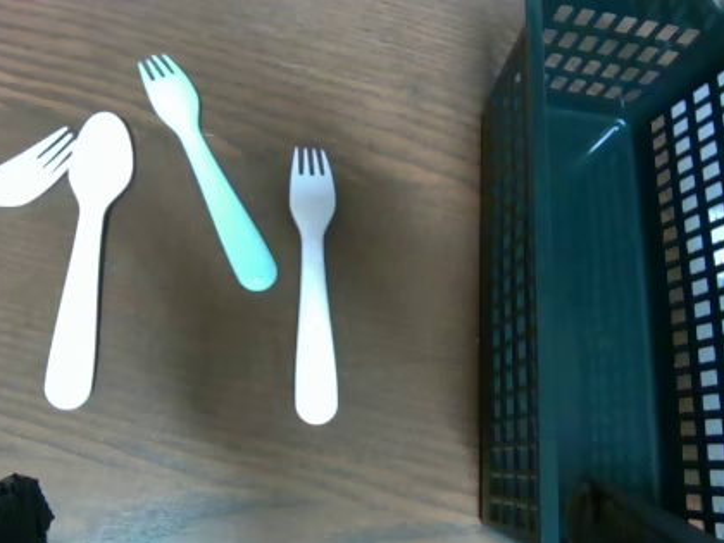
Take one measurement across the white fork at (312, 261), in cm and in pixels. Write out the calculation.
True size ≈ 15.8 cm
Edge pixels: (312, 148), (314, 423)
Size in the image = √((314 - 312)² + (423 - 148)²) = 275 px
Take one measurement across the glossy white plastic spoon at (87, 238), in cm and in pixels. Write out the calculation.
True size ≈ 16.5 cm
Edge pixels: (56, 406), (111, 113)
Size in the image = √((111 - 56)² + (406 - 113)²) = 298 px
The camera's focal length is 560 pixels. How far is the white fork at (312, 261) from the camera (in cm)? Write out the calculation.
Depth = focal length × true size / size in the image = 560 × 15.8 / 275 = 32.2 cm
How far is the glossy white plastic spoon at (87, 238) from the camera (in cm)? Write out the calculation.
Depth = focal length × true size / size in the image = 560 × 16.5 / 298 = 31.0 cm
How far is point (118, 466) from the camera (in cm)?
27.3
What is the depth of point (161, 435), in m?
0.279
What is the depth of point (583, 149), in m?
0.353
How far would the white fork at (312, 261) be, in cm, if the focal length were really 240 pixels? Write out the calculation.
Depth = focal length × true size / size in the image = 240 × 15.8 / 275 = 13.8 cm
